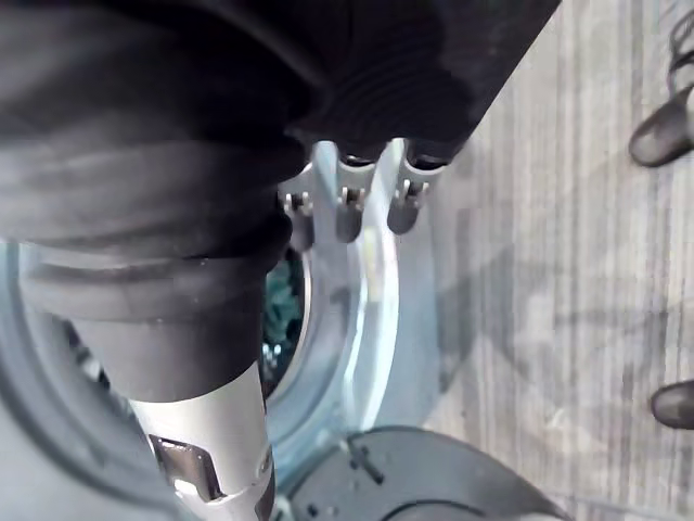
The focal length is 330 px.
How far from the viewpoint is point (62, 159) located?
0.042m

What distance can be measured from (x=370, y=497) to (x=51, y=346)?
27.8 cm

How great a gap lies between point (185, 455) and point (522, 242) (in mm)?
609

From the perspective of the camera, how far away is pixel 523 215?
21.86 inches

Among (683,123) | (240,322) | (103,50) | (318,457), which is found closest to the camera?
(103,50)

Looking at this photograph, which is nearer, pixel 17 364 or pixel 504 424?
pixel 17 364

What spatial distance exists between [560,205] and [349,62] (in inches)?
23.05

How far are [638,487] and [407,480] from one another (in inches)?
18.77

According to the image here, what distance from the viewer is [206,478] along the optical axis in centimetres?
7.6

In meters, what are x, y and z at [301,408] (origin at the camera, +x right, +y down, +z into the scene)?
(-0.039, 0.146, 0.355)

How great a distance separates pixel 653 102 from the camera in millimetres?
445

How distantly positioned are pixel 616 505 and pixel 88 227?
31.53 inches

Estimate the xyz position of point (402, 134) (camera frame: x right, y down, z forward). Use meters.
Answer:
(0.018, -0.039, 0.092)

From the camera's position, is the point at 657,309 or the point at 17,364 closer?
the point at 17,364

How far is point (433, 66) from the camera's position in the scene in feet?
0.223

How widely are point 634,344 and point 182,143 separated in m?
0.666

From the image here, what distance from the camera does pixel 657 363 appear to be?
0.483 metres

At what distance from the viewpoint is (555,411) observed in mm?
571

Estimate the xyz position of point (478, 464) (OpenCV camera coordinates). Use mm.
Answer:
(154, 209, 360)

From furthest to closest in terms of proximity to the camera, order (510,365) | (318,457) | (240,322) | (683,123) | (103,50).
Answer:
1. (510,365)
2. (683,123)
3. (318,457)
4. (240,322)
5. (103,50)

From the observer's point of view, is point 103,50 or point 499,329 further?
point 499,329

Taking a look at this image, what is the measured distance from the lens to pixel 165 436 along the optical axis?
0.227 ft

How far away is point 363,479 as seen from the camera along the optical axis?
1.031ft
